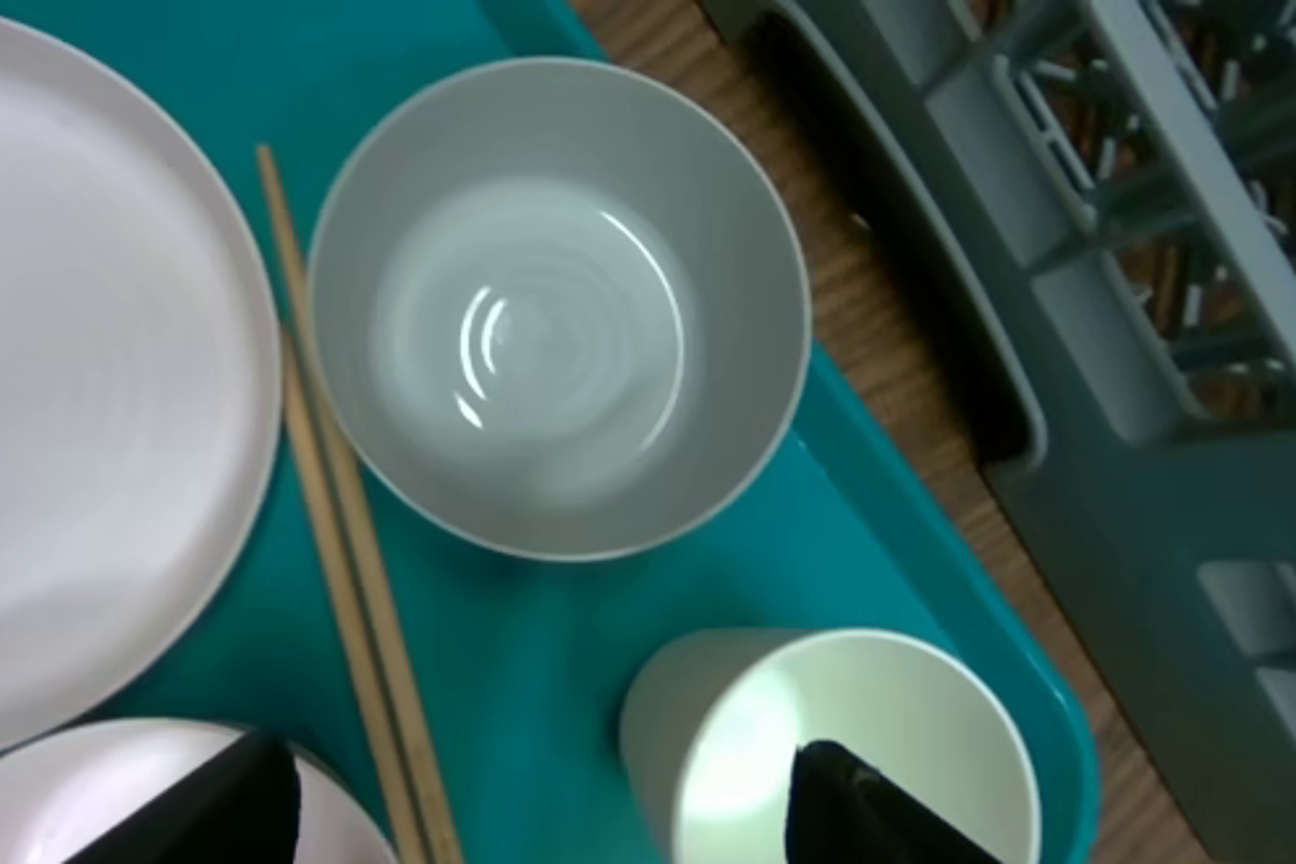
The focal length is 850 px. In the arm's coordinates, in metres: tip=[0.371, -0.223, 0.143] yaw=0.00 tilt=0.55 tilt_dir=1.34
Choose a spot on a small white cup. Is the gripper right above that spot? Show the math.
Small white cup: pixel (907, 729)
Where the gripper would land: (473, 631)
Gap right in the picture ≈ 0.092 m
Gap up in the picture ≈ -0.015 m
Picture right, in the arm's axes = (cos(yaw), sin(yaw)) = (cos(0.00), sin(0.00)) = (1.000, 0.000)
Picture up, in the arm's axes = (-sin(yaw), cos(yaw)) = (0.000, 1.000)
Move = gap right × picture right + gap up × picture up = 0.092 × (1.000, 0.000) + (-0.015) × (0.000, 1.000) = (0.092, -0.015) m
New position = tip + move = (0.371, -0.223) + (0.092, -0.015) = (0.463, -0.238) m
Length of the move = √(0.092² + (-0.015)²) = 0.093 m
Lined up (within 0.02 m)? 0.093 ≥ 0.02, so no
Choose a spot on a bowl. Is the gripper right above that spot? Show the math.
Bowl: pixel (564, 302)
Where the gripper would land: (473, 631)
Gap right in the picture ≈ 0.024 m
Gap up in the picture ≈ 0.092 m
Picture right, in the arm's axes = (cos(yaw), sin(yaw)) = (cos(0.00), sin(0.00)) = (1.000, 0.000)
Picture up, in the arm's axes = (-sin(yaw), cos(yaw)) = (0.000, 1.000)
Move = gap right × picture right + gap up × picture up = 0.024 × (1.000, 0.000) + 0.092 × (0.000, 1.000) = (0.024, 0.092) m
New position = tip + move = (0.371, -0.223) + (0.024, 0.092) = (0.395, -0.131) m
Length of the move = √(0.024² + 0.092²) = 0.095 m
Lined up (within 0.02 m)? 0.095 ≥ 0.02, so no
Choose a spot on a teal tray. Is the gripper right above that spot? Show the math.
Teal tray: pixel (833, 551)
Where the gripper would land: (473, 631)
Gap right in the picture ≈ 0.108 m
Gap up in the picture ≈ 0.023 m
Picture right, in the arm's axes = (cos(yaw), sin(yaw)) = (cos(0.00), sin(0.00)) = (1.000, 0.000)
Picture up, in the arm's axes = (-sin(yaw), cos(yaw)) = (0.000, 1.000)
Move = gap right × picture right + gap up × picture up = 0.108 × (1.000, 0.000) + 0.023 × (0.000, 1.000) = (0.108, 0.023) m
New position = tip + move = (0.371, -0.223) + (0.108, 0.023) = (0.479, -0.200) m
Length of the move = √(0.108² + 0.023²) = 0.110 m
Lined up (within 0.02 m)? 0.110 ≥ 0.02, so no
